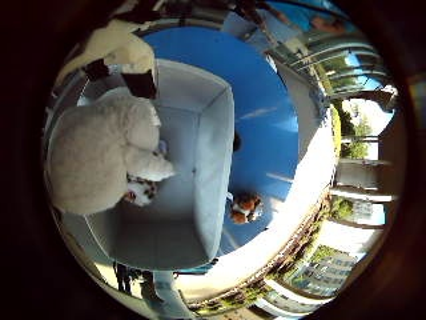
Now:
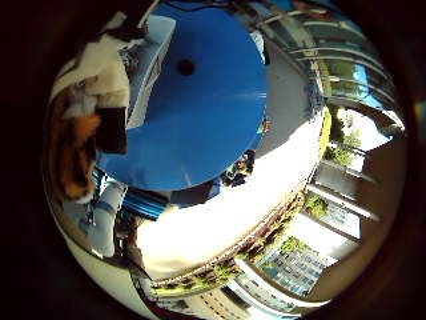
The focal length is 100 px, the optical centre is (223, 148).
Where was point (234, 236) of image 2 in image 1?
[264, 258]
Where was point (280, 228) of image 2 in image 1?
[309, 241]
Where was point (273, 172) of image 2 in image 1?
[298, 190]
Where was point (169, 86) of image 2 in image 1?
hidden
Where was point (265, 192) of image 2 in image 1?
[292, 211]
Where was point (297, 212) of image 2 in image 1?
[324, 220]
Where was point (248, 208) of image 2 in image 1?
[277, 231]
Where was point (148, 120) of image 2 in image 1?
hidden
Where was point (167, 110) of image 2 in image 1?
hidden
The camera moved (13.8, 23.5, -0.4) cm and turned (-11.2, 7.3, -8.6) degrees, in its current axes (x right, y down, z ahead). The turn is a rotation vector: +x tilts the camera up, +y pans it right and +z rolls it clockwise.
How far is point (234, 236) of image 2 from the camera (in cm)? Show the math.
In image 1: (264, 258)
Lens distortion: too large to triangulate
Depth: about 250.3 cm
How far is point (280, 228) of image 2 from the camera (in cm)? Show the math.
In image 1: (309, 241)
Lens distortion: too large to triangulate
Depth: about 413.2 cm
